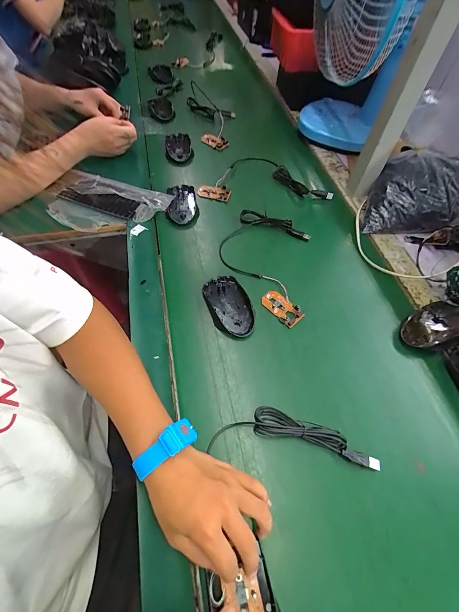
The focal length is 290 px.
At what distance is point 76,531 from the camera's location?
390 millimetres

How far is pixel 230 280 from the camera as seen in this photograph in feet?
1.588

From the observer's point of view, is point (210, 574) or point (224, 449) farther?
point (224, 449)

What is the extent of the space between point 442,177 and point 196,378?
600 millimetres

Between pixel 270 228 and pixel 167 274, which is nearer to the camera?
pixel 167 274

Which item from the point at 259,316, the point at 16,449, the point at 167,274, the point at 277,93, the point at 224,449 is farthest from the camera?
the point at 277,93

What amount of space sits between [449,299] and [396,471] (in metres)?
0.293

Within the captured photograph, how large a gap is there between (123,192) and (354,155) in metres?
0.557

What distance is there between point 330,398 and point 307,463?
9.1 cm

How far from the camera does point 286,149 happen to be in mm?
784

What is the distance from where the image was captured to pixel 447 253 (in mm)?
548

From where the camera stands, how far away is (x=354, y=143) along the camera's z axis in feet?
2.253

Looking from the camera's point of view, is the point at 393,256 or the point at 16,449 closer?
the point at 16,449

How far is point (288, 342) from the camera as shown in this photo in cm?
44.2

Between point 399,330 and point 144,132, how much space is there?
764 millimetres

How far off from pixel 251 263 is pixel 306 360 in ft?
0.698

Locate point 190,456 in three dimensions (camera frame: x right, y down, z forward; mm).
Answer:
(-40, 156, 298)

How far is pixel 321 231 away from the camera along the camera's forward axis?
55.3 cm

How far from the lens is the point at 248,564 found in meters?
0.276

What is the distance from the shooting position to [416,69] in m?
0.428

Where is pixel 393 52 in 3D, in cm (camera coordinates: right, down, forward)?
(31.3, -48.3, 54.6)

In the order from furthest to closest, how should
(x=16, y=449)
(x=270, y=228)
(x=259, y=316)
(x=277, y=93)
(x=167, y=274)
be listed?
(x=277, y=93) > (x=270, y=228) > (x=167, y=274) > (x=259, y=316) > (x=16, y=449)

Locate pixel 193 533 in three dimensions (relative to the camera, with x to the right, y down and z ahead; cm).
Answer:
(-3.2, 20.1, 25.4)
